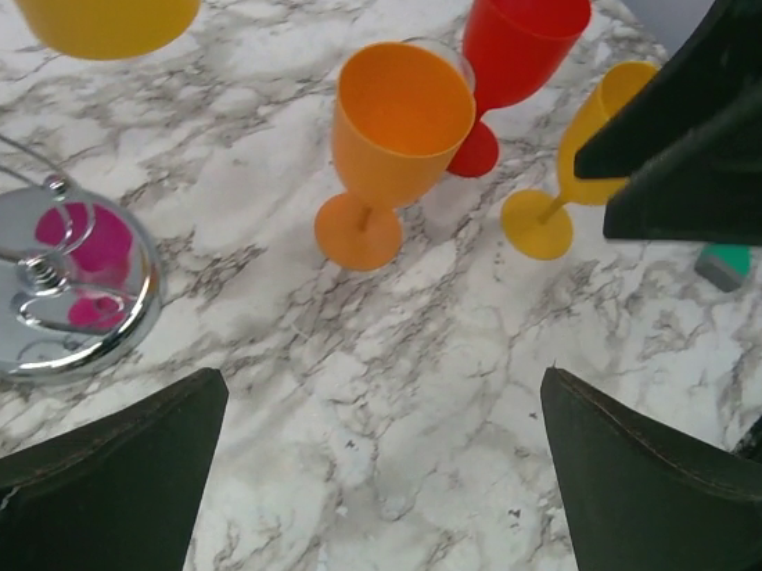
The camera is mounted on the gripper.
Does moving the yellow cup at (87, 14) leftward, as the camera sees it, eat into the gap between it and the orange cup at (405, 104)?
=> no
Were both items moved onto the same ray from the camera without changing their distances, which would be the occluder, the yellow cup at (87, 14) or the orange cup at (405, 104)?
=> the yellow cup
If this photo were converted to a disparity image with closer points shown lighter, which would be lighter, the yellow cup at (87, 14) or the orange cup at (405, 104)?
=> the yellow cup
Which horizontal direction in the image must a gripper holding the yellow cup at (87, 14) go to deliver it to the orange cup at (405, 104), left or right?
=> right
